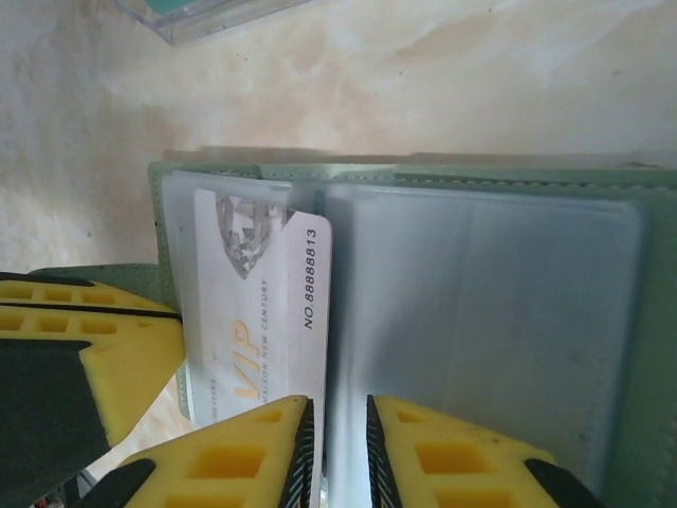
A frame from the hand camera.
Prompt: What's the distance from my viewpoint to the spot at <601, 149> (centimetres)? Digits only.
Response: 6.9

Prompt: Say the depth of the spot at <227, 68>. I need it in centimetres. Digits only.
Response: 12.3

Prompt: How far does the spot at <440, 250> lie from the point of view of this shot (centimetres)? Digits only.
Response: 8.7

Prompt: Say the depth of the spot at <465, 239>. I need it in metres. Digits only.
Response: 0.083

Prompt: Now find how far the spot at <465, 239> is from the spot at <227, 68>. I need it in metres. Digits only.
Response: 0.088

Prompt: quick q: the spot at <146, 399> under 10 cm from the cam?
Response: no

